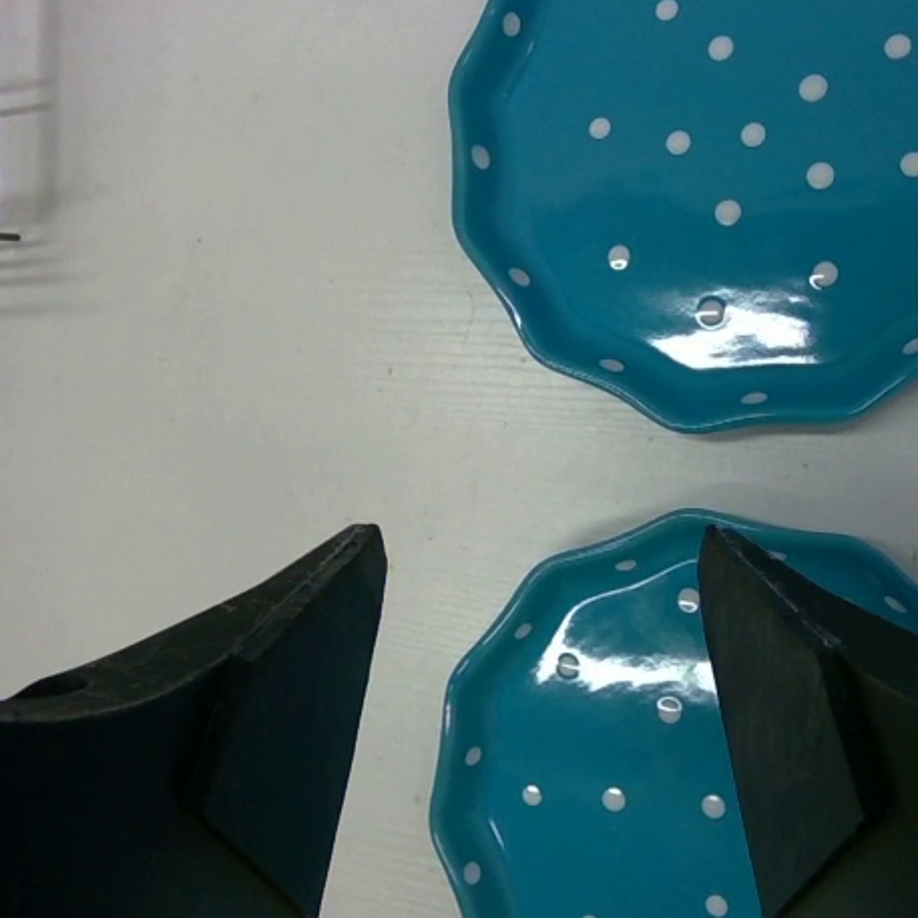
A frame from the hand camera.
The dotted plate at pixel x=760, y=183 sits 6 in from the gripper's fingertips.
